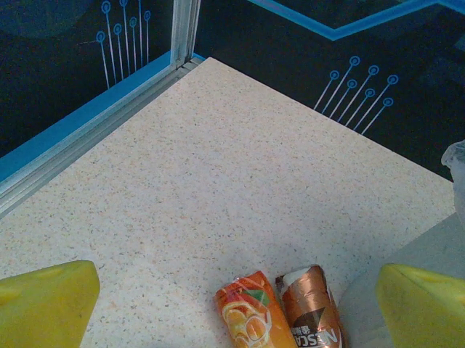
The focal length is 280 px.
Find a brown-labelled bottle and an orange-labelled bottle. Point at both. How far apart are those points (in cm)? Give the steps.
Brown-labelled bottle: at (312, 312), depth ≈ 28.8 cm
Orange-labelled bottle: at (251, 312), depth ≈ 27.3 cm
Difference in the image plane ≈ 6.5 cm
Depth difference = 28.8 - 27.3 = 1.5 cm
Total distance = √(difference in the image plane² + depth difference²) = √(6.5² + 1.5²) = 6.7 cm
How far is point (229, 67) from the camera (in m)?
0.620
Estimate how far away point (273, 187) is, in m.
0.447
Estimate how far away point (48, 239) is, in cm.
32.4
